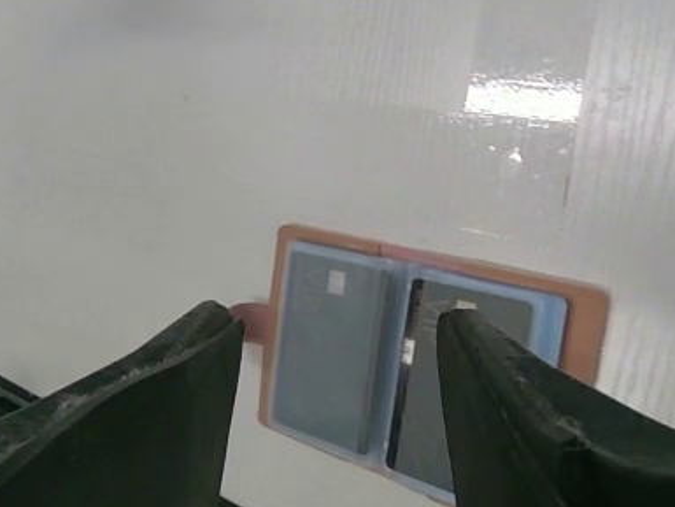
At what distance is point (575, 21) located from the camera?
0.854 feet

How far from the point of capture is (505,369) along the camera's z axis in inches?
4.07

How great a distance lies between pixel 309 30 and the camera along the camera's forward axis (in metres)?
0.330

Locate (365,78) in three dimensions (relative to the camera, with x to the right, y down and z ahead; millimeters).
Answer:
(13, -81, 314)

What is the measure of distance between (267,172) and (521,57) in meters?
0.138

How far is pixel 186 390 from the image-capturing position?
102 millimetres

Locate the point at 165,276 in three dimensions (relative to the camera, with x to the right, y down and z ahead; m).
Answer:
(-0.098, 0.013, 0.394)

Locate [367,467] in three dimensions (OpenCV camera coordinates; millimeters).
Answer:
(14, 97, 316)

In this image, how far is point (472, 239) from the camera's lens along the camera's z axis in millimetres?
288

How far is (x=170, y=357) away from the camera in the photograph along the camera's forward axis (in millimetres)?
108

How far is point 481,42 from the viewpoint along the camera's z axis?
11.12 inches

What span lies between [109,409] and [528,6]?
0.796 feet

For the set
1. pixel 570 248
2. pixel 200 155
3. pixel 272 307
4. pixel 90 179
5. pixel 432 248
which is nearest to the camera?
pixel 570 248

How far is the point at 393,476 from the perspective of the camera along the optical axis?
30.7 centimetres

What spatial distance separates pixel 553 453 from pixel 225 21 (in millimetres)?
333

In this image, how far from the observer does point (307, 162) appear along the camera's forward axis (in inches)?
13.16

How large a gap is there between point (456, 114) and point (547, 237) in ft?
0.212

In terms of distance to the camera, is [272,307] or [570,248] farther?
[272,307]

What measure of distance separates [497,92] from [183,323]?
7.65 inches

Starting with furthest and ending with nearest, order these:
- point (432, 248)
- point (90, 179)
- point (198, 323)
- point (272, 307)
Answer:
point (90, 179) > point (272, 307) > point (432, 248) > point (198, 323)

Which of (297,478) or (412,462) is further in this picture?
(297,478)

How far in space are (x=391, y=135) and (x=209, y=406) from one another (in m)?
0.209

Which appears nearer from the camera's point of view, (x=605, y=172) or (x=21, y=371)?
(x=605, y=172)
